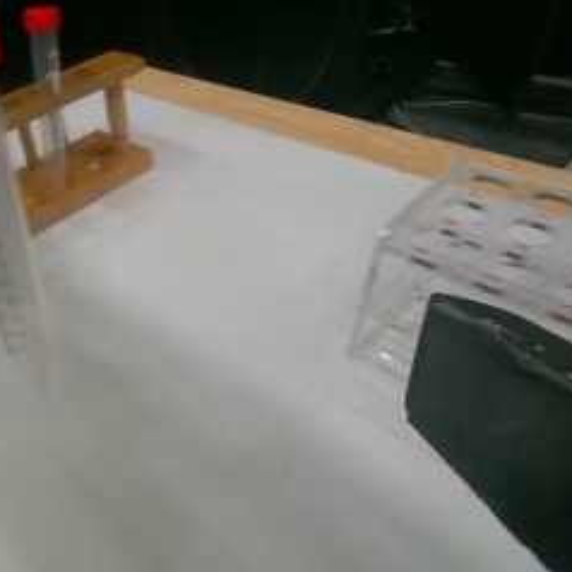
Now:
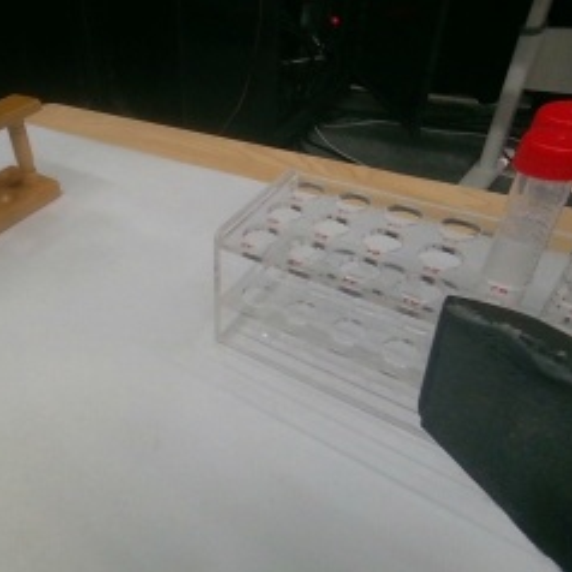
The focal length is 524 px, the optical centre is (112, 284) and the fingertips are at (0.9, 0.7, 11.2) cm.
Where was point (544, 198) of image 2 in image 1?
out of view
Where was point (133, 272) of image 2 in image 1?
[242, 262]
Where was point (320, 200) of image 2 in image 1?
[506, 199]
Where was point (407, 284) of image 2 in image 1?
out of view
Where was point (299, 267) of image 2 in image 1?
[490, 282]
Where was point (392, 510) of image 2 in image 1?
out of view
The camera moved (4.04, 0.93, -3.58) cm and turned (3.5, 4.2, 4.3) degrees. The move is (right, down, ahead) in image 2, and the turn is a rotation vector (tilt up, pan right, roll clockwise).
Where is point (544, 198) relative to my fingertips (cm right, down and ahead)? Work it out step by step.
In image 1: out of view, so can't triangulate
Depth by eye ≈ 17.9 cm
Right of the camera ≈ 14.9 cm
Down from the camera ≈ -3.0 cm
From the fingertips = (right, down, depth) − fingertips = (14.9, -3.0, 17.9) − (0.9, 0.7, 11.2) = (14.0, -3.7, 6.7) cm
Between the fingers? no
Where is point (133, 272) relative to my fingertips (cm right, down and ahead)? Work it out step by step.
In image 1: (242, 262)
Lens distortion: small
With the camera's turn undone = (242, 262) rotated by (-3.5, -4.2, -4.3) degrees = (201, 286)
Disparity in x = 201 − 133 = 68 px
Pixels from centre = 201 − 112 = 89 px
Depth = (focal length × move right − pixels from centre × move ahead) / disparity = (524 × 4.04 − 89 × (-3.58)) / 68 = (2116.96 − (-318.62)) / 68 = 2435.58 / 68 = 35.8 cm
Right of the camera = (x − centre x) × depth / focal length = (133 − 112) × 35.8 / 524 = 1.4 cm
Down from the camera = (y − centre y) × depth / focal length = (272 − 284) × 35.8 / 524 = -0.8 cm
From the fingertips = (right, down, depth) − fingertips = (1.4, -0.8, 35.8) − (0.9, 0.7, 11.2) = (0.5, -1.5, 24.6) cm
Between the fingers? no
